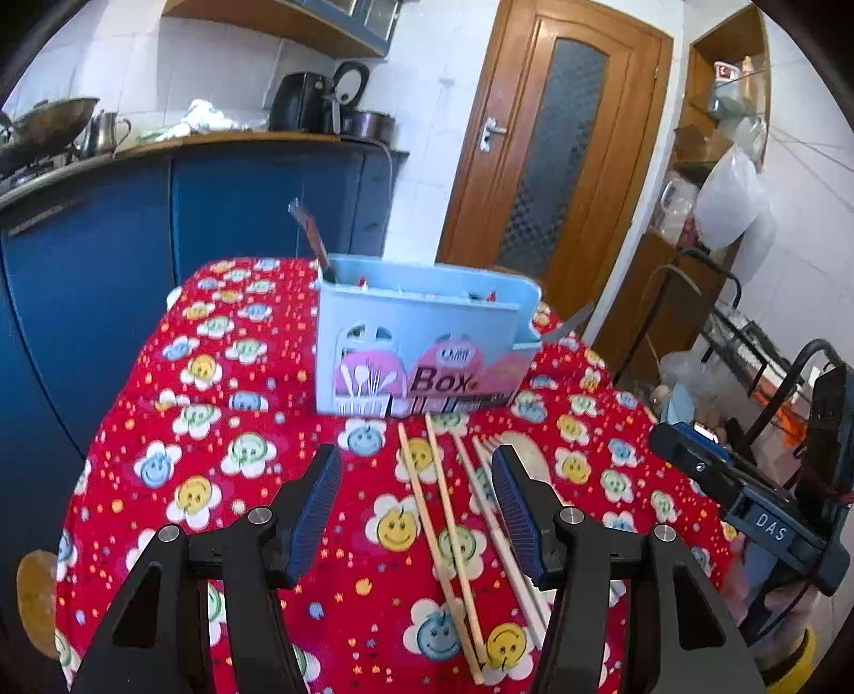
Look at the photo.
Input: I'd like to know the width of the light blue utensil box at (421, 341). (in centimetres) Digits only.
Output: 12
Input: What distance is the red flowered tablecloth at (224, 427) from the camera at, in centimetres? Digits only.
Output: 22
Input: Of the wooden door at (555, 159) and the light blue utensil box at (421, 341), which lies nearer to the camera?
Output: light blue utensil box
